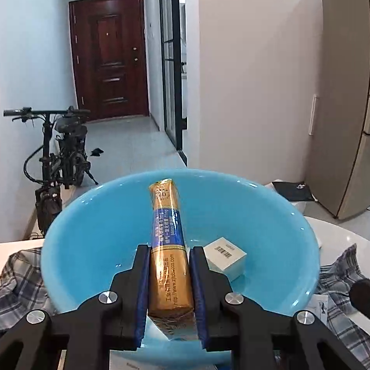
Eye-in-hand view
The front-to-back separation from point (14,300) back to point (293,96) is 1.2 meters.
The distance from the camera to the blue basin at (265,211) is 0.3 meters.
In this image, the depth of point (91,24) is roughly 2.8 meters.
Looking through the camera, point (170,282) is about 0.1 meters away.
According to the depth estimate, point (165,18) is 2.2 meters from the camera.
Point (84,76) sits 3.2 meters from the camera.
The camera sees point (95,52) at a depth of 3.1 meters.
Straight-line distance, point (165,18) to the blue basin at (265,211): 2.7 meters.
